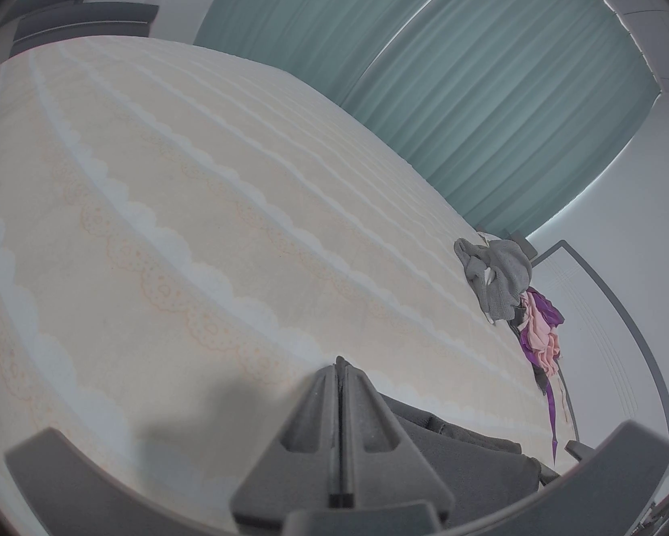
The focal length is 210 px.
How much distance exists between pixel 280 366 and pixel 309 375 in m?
0.02

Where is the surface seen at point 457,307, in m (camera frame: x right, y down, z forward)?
(0.164, 0.053, 0.251)

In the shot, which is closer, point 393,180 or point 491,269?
point 491,269

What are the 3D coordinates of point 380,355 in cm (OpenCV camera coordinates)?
(3.0, 5.8, 13.0)

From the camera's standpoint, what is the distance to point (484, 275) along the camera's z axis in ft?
1.12

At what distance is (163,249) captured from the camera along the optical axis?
88mm

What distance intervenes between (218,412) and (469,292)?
37.5cm

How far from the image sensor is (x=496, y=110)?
891 mm

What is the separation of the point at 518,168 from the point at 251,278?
173.2 centimetres

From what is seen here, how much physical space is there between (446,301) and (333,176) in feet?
0.70

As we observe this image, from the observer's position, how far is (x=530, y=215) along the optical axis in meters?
1.18

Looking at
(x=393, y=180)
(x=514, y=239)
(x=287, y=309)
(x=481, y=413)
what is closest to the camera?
(x=287, y=309)

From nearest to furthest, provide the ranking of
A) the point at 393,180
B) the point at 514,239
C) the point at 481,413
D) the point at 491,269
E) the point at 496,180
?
the point at 481,413
the point at 491,269
the point at 393,180
the point at 496,180
the point at 514,239

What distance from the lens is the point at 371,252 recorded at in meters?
0.20

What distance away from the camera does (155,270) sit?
0.265ft

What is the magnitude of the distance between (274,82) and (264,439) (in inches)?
30.62

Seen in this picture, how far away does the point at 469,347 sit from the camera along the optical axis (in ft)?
0.69

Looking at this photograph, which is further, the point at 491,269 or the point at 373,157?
the point at 373,157

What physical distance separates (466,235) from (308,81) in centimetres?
143.8

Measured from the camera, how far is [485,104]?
89.4 centimetres

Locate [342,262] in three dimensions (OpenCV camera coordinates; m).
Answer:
(0.007, -0.004, 0.164)

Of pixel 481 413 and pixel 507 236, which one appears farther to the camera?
pixel 507 236

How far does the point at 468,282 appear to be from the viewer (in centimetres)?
34.6
